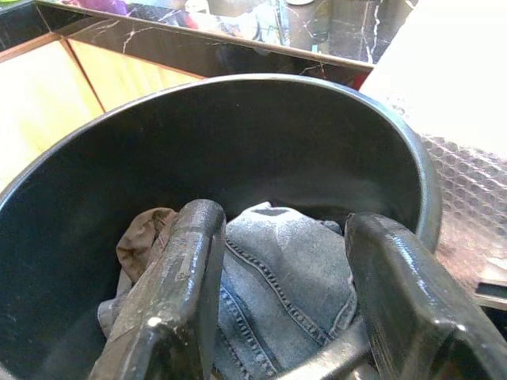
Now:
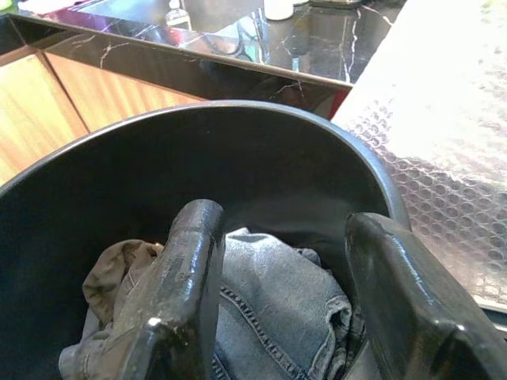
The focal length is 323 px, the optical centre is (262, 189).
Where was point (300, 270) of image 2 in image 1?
[322, 239]
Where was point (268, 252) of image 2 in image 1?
[290, 224]
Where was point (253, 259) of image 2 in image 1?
[276, 231]
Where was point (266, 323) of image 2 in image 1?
[288, 289]
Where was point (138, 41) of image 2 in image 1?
[161, 25]
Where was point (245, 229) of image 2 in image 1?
[267, 203]
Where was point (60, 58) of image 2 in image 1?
[83, 44]
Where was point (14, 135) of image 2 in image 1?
[37, 120]
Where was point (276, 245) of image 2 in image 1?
[298, 217]
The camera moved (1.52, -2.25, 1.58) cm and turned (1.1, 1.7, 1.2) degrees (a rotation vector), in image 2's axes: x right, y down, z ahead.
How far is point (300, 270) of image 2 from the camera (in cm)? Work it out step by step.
Match in image 1: (322, 239)
Lens distortion: small
Corrected for the turn = (322, 239) rotated by (-1.1, -1.7, -1.2) degrees = (313, 244)
Shift in y = 244 - 270 = -26 px
Pixels from centre = 244 - 189 = 55 px
Depth = (focal length * move down - pixels from centre * move ahead) / shift = (323 * (-2.25) - 55 * 1.58) / (-26) = (-726.75 - 86.9) / (-26) = -813.65 / (-26) = 31.3 cm
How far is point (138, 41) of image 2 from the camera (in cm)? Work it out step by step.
Match in image 1: (161, 25)
Lens distortion: small
Corrected for the turn = (161, 25) rotated by (-1.1, -1.7, -1.2) degrees = (148, 33)
Shift in x = 148 - 138 = 10 px
Pixels from centre = 148 - 262 = -114 px
Depth = (focal length * move right - pixels from centre * move ahead) / shift = (323 * 1.52 - (-114) * 1.58) / 10 = (490.96 - (-180.12)) / 10 = 671.08 / 10 = 67.1 cm
